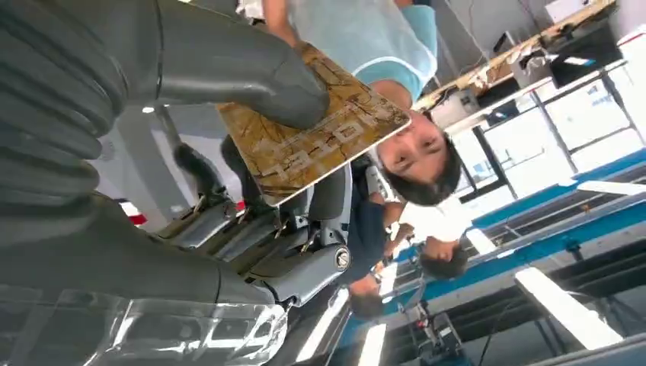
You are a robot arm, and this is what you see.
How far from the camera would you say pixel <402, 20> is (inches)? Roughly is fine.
34
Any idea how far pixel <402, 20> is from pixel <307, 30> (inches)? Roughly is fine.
10
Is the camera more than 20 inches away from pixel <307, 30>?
Yes.
